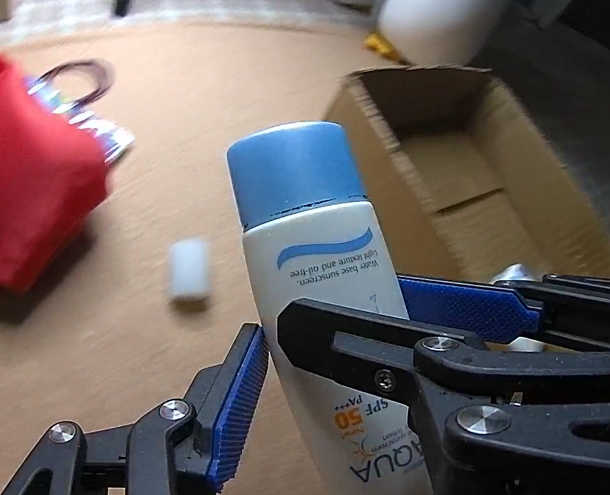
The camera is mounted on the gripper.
Need to know the nearer one: the point at x=168, y=422 or the point at x=47, y=112.
Answer:
the point at x=168, y=422
Which is at a greater distance from the camera, the point at x=471, y=37 or the point at x=143, y=402?
Answer:
the point at x=471, y=37
Work out how far the point at x=467, y=184 is from the camera's viewpoint.
Answer:
30.1 cm
The point at x=344, y=49 — depth?
Answer:
34.5 cm
Say the depth of the point at x=156, y=326.
Answer:
18.9 cm
